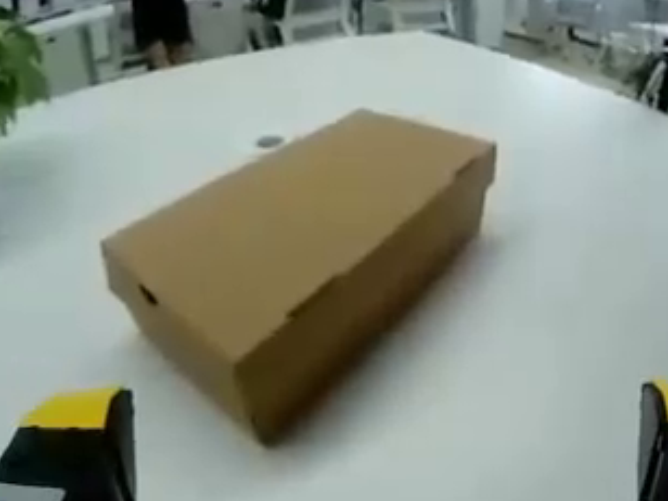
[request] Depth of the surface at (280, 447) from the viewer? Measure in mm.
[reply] 269 mm
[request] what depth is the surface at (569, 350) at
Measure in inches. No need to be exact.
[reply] 12 in
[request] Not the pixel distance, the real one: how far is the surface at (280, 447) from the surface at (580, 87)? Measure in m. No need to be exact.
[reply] 0.89 m
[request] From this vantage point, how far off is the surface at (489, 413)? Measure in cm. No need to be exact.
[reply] 28 cm
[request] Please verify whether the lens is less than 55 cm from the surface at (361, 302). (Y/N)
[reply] Y
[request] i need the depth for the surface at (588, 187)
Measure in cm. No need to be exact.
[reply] 49 cm
